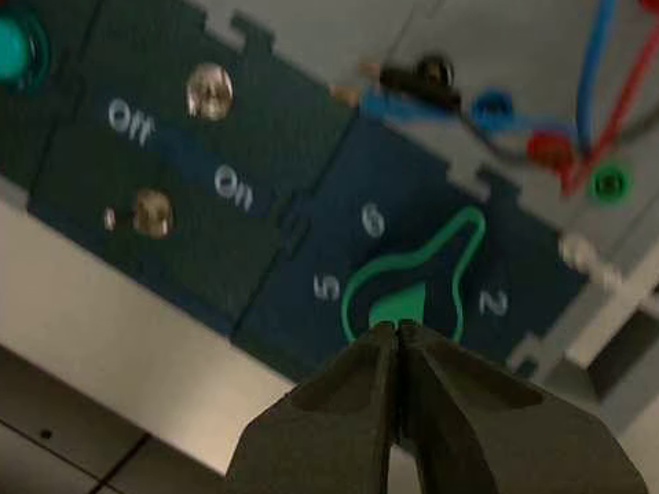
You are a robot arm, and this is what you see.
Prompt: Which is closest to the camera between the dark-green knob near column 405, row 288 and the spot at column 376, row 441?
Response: spot at column 376, row 441

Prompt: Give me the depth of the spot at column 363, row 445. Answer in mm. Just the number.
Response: 79

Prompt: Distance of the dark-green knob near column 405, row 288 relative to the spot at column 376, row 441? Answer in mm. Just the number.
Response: 129

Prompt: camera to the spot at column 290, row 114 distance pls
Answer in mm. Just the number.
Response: 209

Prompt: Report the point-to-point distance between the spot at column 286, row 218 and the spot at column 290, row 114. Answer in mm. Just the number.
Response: 38

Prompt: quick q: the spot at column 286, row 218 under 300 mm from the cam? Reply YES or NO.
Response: YES.

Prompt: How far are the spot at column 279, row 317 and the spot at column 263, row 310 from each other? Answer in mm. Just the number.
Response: 7

